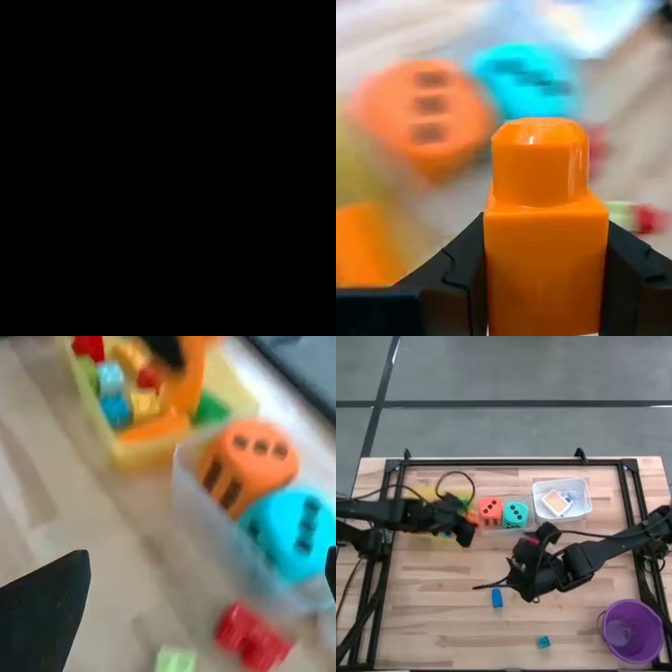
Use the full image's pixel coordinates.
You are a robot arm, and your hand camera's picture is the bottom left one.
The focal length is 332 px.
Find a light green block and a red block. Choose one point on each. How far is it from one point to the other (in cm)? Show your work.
Light green block: at (174, 667), depth: about 27.8 cm
Red block: at (250, 635), depth: about 29.6 cm
Gap across the image: about 7.1 cm
Depth gap = 29.6 - 27.8 = 1.8 cm
Distance = sqrt(gap across the image^2 + depth gap^2) = sqrt(7.1^2 + 1.8^2) = 7.3 cm
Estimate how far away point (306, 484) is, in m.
0.438
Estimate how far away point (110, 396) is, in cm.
41.1
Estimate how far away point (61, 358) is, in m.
0.451
